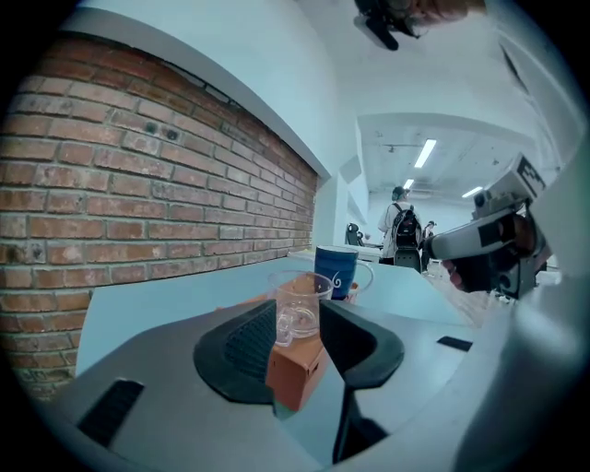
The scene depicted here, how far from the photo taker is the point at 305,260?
2.636 ft

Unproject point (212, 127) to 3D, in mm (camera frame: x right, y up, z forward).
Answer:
(-304, 382, 375)

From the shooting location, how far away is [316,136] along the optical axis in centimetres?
78.0

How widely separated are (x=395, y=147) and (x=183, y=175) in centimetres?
371.5

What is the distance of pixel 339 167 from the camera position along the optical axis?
3.485 ft

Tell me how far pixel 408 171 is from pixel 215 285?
491.1cm

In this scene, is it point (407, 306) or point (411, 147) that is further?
point (411, 147)

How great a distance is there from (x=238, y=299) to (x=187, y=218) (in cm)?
29.3

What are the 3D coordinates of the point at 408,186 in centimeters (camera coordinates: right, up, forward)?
(360.0, 157.2, 369.1)

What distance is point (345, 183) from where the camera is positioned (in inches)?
50.88

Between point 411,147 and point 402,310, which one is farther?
point 411,147

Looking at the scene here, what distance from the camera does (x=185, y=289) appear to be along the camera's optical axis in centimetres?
30.0

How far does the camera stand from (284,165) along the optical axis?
2.492 feet

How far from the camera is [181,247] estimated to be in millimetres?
355

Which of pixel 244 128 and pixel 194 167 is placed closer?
pixel 194 167

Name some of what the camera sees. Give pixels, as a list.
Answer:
- brick wall (137,202)
- person (388,221)
- glass cup (298,304)

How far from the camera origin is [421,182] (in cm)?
349.3

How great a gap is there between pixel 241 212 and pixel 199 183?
0.655ft
